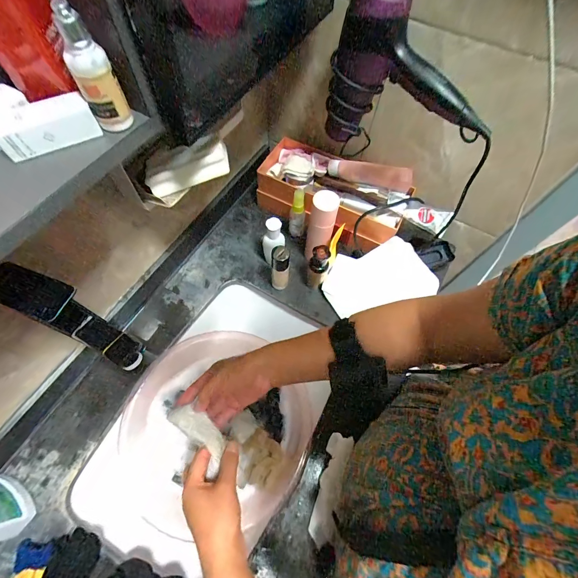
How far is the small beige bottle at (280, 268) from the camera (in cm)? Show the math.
Opposite edges: (281, 245), (280, 290)
Physical span: about 8.6 cm
Apparent span = sqrt((281 - 280)^2 + (290 - 245)^2) = 45 px
Focal length: about 300 px
Depth = focal length * physical span / apparent span = 300 * 8.6 / 45 = 57.3 cm
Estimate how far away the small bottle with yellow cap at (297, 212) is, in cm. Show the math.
Opposite edges: (299, 187), (295, 238)
Physical span: about 10.4 cm
Apparent span = sqrt((299 - 295)^2 + (238 - 187)^2) = 51 px
Depth = focal length * physical span / apparent span = 300 * 10.4 / 51 = 61.2 cm
